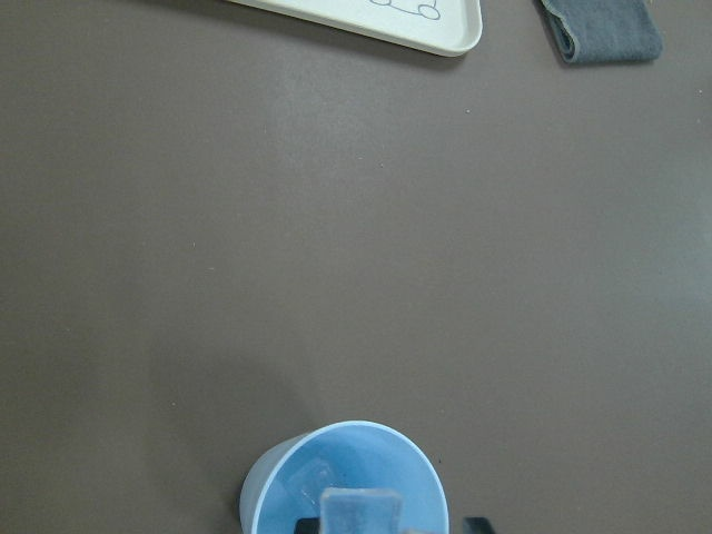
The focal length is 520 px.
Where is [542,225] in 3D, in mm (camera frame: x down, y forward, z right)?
(-32, 372, 133)

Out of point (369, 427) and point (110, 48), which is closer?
point (369, 427)

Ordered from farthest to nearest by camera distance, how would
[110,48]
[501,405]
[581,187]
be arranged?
[581,187] > [501,405] > [110,48]

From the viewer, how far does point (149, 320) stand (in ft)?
0.838

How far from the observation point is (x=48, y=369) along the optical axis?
234 mm

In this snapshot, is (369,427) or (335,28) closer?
(369,427)

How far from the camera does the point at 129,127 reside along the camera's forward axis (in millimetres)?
277

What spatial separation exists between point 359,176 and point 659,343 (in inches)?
10.15

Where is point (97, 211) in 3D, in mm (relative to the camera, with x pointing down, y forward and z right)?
(-29, 259, -130)

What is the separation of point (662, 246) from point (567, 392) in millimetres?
164

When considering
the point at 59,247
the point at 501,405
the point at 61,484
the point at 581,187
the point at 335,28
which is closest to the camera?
the point at 61,484

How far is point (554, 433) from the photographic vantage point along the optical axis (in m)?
0.329

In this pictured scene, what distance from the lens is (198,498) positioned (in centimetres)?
24.3

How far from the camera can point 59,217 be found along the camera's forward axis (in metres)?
0.252

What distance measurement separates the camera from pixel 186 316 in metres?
0.263

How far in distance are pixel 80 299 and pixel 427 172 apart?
21.9 centimetres

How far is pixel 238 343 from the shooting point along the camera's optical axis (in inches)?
10.59

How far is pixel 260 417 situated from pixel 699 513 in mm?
316

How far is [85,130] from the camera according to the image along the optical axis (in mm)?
268

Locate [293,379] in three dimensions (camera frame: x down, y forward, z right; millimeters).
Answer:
(58, 275, -34)

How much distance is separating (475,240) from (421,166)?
6.2 centimetres

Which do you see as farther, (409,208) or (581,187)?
(581,187)

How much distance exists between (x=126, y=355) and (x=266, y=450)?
0.271 ft
